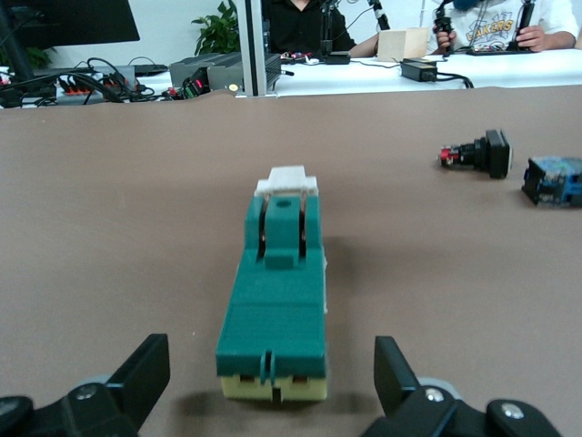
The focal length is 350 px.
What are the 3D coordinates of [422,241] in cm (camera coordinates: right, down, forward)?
(9.0, 1.4, 24.7)

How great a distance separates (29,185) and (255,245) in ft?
1.012

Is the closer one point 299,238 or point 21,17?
point 299,238

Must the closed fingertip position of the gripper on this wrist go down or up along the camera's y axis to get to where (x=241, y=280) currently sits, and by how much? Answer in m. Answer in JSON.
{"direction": "up", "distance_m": 0.034}

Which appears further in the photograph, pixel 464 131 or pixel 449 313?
pixel 464 131

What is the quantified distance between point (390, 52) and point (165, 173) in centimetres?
106.8

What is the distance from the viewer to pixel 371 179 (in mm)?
340

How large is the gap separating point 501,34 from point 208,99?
1.413m

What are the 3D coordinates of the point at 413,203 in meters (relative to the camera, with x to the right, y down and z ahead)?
(0.100, -0.016, 0.295)

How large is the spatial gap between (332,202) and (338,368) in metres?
0.165

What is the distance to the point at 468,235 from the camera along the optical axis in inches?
9.90

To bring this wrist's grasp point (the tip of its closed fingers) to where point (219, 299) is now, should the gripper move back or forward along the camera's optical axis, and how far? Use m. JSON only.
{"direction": "forward", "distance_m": 0.040}

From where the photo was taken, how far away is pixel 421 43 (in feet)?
3.868

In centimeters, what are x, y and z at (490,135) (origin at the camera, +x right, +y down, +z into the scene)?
(19.3, -8.5, 34.2)

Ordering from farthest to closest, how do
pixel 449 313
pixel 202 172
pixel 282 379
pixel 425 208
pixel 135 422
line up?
pixel 202 172 > pixel 425 208 > pixel 449 313 > pixel 282 379 > pixel 135 422

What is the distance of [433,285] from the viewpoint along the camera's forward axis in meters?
0.208

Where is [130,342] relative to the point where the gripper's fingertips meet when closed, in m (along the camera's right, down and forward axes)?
(-0.073, -0.001, 0.015)

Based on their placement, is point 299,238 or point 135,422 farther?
point 299,238

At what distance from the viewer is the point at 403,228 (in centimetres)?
26.3

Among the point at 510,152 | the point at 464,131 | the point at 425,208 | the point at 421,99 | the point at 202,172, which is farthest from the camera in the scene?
the point at 421,99

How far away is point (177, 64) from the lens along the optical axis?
84.9 centimetres

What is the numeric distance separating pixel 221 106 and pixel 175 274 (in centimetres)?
46.6

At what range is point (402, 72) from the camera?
930mm

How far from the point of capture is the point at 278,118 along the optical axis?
542 millimetres

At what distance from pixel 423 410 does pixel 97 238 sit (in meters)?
0.253

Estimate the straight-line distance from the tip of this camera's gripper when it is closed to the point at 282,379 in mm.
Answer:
25

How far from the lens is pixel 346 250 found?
241 millimetres
